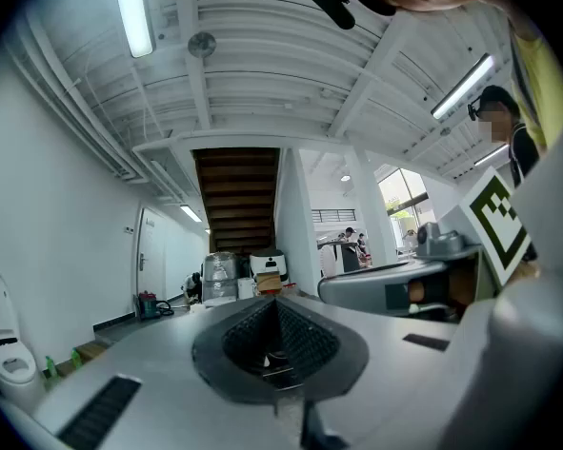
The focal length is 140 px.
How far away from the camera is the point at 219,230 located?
3.038m

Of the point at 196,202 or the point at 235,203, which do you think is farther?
the point at 196,202

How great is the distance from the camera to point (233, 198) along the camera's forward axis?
2.534 m

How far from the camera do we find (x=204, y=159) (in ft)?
6.270

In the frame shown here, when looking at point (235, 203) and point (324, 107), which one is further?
point (235, 203)

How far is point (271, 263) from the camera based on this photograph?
2.166m

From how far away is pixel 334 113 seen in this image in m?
1.658

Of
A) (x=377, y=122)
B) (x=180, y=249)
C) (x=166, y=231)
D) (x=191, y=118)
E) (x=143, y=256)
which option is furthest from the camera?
(x=180, y=249)

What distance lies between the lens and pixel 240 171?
2.185 m

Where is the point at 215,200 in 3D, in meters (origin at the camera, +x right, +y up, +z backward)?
(-1.200, 0.453, -2.457)

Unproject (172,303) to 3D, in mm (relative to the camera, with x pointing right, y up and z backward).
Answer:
(-2722, -2028, -2831)

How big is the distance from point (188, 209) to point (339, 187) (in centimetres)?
749.5

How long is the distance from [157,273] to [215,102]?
3.534m

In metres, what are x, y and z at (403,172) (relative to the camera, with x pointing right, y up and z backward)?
(5.924, 2.500, -5.589)

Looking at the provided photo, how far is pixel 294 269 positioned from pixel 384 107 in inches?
107.91

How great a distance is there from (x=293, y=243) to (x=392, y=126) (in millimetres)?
2566

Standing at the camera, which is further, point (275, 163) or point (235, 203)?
point (235, 203)

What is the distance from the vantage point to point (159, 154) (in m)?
1.772

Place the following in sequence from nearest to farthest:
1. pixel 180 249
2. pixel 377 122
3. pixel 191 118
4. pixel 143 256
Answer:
pixel 191 118, pixel 377 122, pixel 143 256, pixel 180 249

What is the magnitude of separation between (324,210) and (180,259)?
21.590 ft

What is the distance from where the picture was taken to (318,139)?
1802mm

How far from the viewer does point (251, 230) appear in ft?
10.506

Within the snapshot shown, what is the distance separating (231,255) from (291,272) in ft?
3.270
